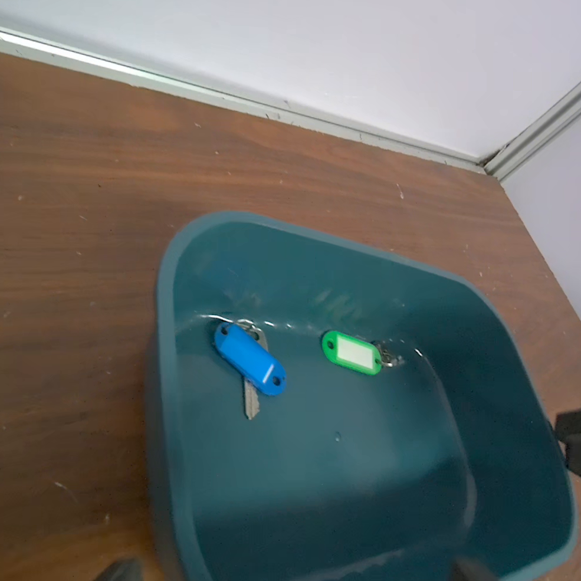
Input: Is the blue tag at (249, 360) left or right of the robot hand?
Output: Left
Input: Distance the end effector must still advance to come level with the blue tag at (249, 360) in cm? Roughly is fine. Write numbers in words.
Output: Thirteen centimetres
